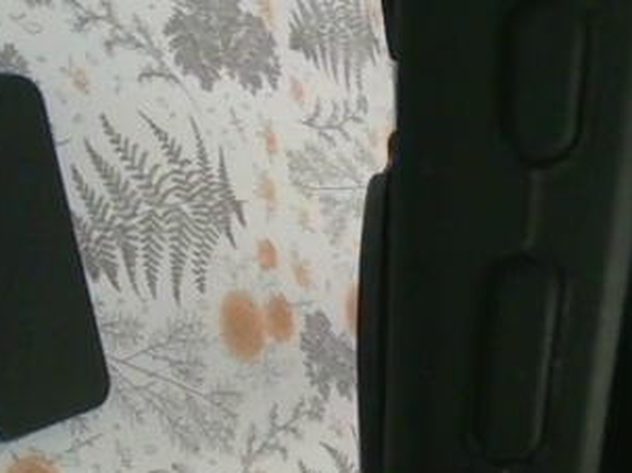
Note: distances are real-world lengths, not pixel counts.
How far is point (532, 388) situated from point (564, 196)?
10mm

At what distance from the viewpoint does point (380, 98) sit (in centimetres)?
76.0

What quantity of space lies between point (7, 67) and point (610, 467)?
403 millimetres

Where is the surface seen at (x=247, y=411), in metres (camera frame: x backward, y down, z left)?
(-0.512, 0.099, 0.037)

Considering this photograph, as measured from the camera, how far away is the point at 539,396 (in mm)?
46

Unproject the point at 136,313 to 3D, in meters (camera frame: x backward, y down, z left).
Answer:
(-0.455, 0.039, 0.085)

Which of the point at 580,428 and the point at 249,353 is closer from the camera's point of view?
the point at 580,428

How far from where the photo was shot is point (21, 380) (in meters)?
0.377

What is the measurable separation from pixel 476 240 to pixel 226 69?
538 millimetres

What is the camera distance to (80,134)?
1.471ft

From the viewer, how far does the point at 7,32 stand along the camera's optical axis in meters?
0.422

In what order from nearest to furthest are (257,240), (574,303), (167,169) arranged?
(574,303), (167,169), (257,240)

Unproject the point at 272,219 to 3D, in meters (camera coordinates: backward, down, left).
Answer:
(-0.577, -0.009, 0.025)

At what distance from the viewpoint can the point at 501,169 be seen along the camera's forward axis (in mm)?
43

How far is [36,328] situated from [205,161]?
0.170 m

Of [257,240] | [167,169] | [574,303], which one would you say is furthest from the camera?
[257,240]

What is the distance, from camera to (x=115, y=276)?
17.60 inches

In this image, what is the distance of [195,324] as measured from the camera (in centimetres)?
49.0

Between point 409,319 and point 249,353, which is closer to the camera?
point 409,319

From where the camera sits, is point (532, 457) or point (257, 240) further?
point (257, 240)

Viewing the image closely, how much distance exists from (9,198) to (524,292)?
0.372 metres

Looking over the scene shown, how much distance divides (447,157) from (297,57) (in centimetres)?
61.9

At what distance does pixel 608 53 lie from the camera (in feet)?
0.135
